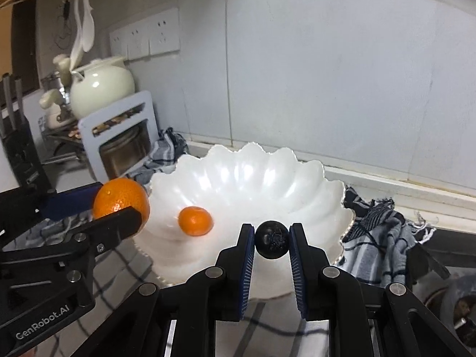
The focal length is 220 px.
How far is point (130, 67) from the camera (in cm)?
41.6
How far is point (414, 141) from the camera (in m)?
0.305
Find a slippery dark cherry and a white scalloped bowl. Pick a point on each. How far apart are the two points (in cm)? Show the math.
Slippery dark cherry: pixel (271, 238), depth ≈ 11.5 cm
White scalloped bowl: pixel (254, 186), depth ≈ 37.2 cm
Offset across the image ≈ 2.9 cm
Depth offset = 37.2 − 11.5 = 25.7 cm
Distance = √(offset across the image² + depth offset²) = √(2.9² + 25.7²) = 25.9 cm
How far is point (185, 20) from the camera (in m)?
0.323
